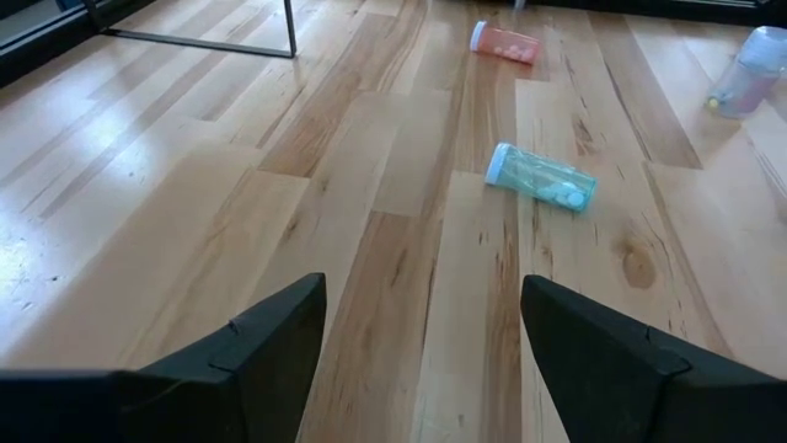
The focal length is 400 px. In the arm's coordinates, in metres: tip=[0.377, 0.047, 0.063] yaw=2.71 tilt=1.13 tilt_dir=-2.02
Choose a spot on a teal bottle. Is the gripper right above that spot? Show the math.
Teal bottle: at (540, 179)
Spot straight below the gripper: (415, 404)
Error right in the image: about 0.078 m
Error up in the image: about 0.126 m
Image right, in the arm's axes = (cos(yaw), sin(yaw)) = (cos(2.71), sin(2.71)) = (-0.908, 0.418)
Image up, in the arm's axes = (-sin(yaw), cos(yaw)) = (-0.418, -0.908)
Move = error right * image right + error up * image up = 0.078 * (-0.908, 0.418) + 0.126 * (-0.418, -0.908) = (-0.123, -0.082) m
Goal = tip + move = (0.377, 0.047) + (-0.123, -0.082) = (0.254, -0.035) m
Distance to move = sqrt((-0.123)^2 + (-0.082)^2) = 0.148 m
Lined up (within 0.02 m)? 0.148 >= 0.02, so no
